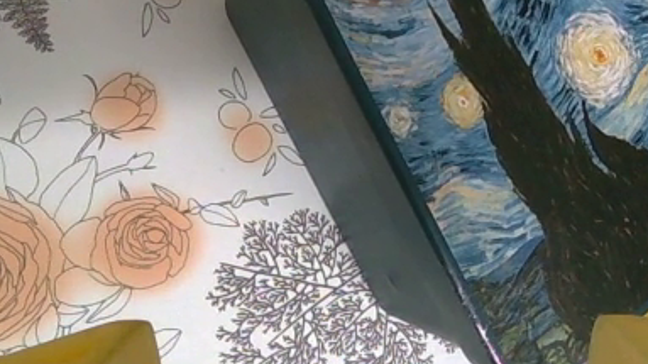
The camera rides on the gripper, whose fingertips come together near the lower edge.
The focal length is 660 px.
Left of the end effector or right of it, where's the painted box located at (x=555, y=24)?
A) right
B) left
A

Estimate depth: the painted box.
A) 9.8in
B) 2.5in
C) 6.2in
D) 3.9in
C

